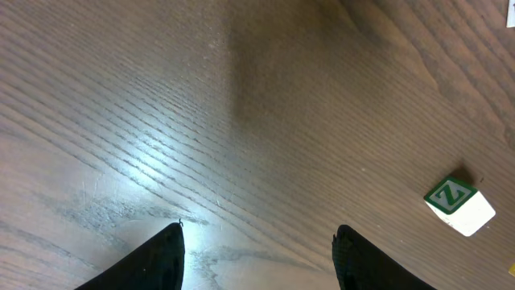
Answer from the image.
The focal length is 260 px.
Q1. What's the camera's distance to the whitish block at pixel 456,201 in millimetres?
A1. 207mm.

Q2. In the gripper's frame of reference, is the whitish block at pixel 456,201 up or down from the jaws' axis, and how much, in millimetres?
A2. Down by 59mm.

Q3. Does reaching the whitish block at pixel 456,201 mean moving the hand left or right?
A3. Right.

